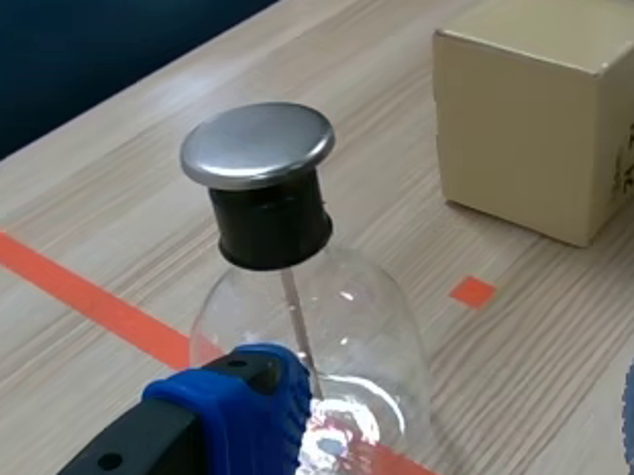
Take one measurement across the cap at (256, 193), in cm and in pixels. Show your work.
Physical size ≈ 5.4 cm
Edge pixels: (256, 104), (256, 268)
Size in pixels = 268 - 104 = 164 px
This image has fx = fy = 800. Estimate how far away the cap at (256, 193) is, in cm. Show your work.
Depth = focal length · physical size / size in pixels = 800 · 5.4 / 164 = 26.3 cm
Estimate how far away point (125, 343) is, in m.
0.423
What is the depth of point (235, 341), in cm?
28.9
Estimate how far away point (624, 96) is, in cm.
39.4
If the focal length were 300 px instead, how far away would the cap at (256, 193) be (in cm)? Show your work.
Depth = focal length · physical size / size in pixels = 300 · 5.4 / 164 = 9.9 cm
